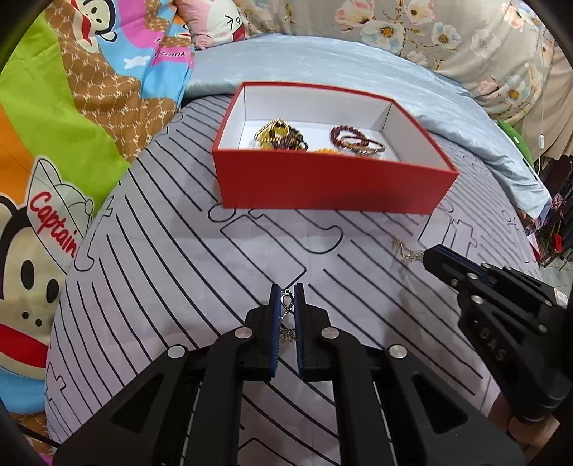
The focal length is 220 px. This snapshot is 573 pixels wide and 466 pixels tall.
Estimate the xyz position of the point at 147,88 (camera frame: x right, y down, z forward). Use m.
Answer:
(-0.269, -0.281, 0.293)

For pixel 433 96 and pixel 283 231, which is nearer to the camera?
pixel 283 231

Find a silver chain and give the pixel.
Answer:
(287, 312)

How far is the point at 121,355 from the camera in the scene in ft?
0.38

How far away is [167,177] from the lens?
0.707ft

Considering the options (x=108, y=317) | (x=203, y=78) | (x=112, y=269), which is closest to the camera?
(x=108, y=317)

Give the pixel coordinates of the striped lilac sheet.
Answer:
(179, 287)

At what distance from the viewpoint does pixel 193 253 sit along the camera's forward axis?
16.9 cm

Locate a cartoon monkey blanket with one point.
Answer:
(54, 143)

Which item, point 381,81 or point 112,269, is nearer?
point 112,269

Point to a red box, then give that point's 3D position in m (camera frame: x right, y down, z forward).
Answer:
(333, 183), at (0.039, -0.041, 0.176)

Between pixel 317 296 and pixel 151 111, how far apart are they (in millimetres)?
404

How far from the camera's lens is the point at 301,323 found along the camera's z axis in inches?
3.35

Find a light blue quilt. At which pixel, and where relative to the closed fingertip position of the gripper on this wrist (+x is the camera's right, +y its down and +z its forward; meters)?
[358, 68], offset (0.207, -0.505, 0.347)

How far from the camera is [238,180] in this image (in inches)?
6.72

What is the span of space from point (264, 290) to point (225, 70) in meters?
0.45

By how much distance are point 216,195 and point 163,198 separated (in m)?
0.06

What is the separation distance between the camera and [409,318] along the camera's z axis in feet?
0.50

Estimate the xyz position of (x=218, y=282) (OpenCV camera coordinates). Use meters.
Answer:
(-0.051, 0.037, 0.159)

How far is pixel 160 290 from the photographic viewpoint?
14.9 cm

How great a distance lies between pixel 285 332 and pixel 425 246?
0.524 ft

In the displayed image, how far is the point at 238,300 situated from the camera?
0.15 meters
